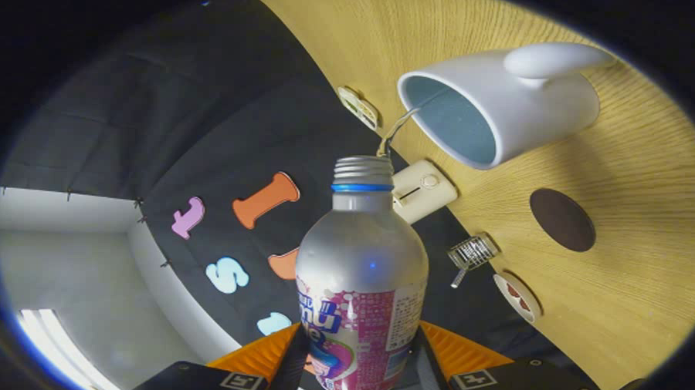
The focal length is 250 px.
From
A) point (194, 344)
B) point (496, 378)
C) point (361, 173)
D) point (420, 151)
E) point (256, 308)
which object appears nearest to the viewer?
point (496, 378)

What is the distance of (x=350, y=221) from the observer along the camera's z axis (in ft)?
0.348

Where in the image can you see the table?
(639, 257)

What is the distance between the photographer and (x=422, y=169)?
0.525m

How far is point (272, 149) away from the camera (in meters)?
0.911

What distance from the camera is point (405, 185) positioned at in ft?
1.729

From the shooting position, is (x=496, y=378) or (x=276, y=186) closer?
(x=496, y=378)

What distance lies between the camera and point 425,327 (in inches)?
4.63

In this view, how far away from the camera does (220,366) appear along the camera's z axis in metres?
0.075

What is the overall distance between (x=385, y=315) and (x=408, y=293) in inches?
0.59

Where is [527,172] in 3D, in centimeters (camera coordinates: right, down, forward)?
(22.1, -4.4, 25.8)

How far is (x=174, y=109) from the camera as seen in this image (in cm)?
74.2

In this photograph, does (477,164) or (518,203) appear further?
(518,203)

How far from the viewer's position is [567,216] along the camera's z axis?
0.215 m

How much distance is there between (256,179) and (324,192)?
272mm

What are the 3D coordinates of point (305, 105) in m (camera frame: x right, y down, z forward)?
(-0.155, -0.389, 0.890)

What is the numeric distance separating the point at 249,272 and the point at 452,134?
0.982 metres

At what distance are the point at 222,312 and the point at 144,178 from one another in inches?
33.25
